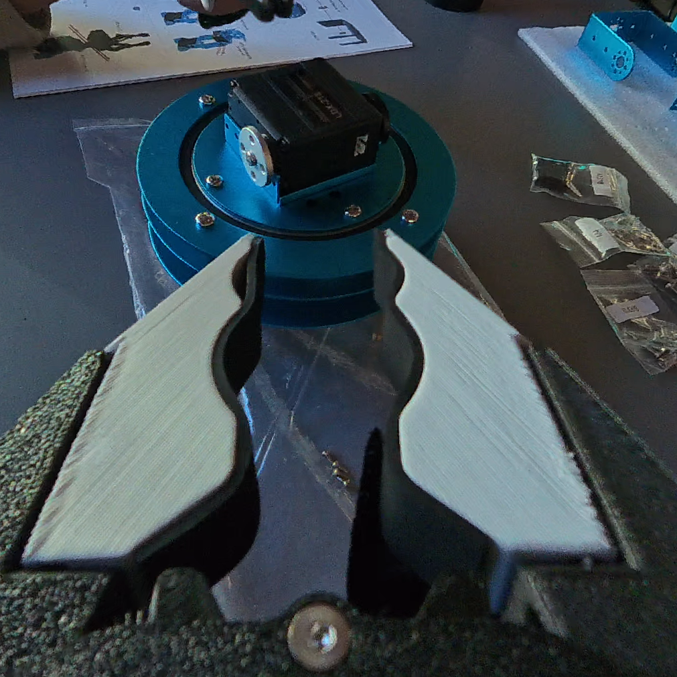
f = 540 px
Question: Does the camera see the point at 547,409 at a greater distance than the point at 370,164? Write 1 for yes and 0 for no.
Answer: 0

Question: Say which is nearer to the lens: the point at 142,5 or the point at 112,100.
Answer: point at 112,100

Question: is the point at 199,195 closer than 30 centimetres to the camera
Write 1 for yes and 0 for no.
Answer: 1

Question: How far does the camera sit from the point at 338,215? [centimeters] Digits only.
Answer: 18.4

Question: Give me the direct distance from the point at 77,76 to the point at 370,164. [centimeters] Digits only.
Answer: 25.8

